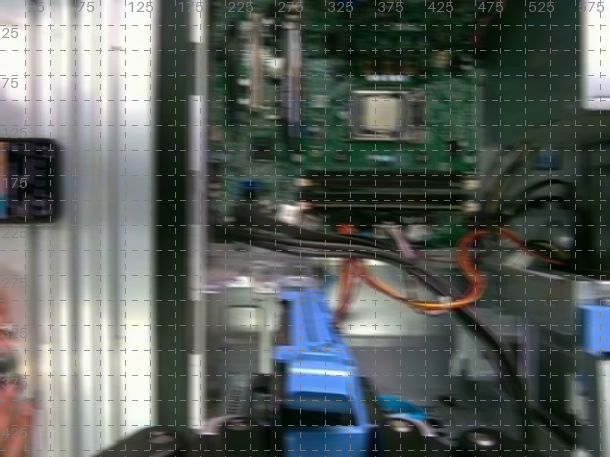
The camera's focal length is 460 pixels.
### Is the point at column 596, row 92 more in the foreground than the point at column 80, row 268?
Yep.

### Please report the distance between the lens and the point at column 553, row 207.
43.5cm.

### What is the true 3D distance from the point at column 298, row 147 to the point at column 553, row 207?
24.7cm.

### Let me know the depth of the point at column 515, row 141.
40.0cm.

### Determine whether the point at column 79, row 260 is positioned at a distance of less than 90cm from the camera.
Yep.

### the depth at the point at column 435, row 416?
40.8cm.

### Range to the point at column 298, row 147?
41.5cm.

